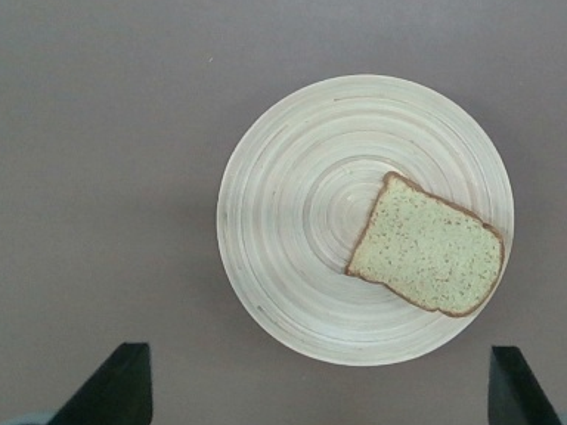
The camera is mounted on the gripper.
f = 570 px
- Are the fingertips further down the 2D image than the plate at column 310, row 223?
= yes
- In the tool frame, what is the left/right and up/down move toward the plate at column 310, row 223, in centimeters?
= left 4.1 and down 6.3
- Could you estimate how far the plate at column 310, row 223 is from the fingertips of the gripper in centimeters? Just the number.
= 43.8
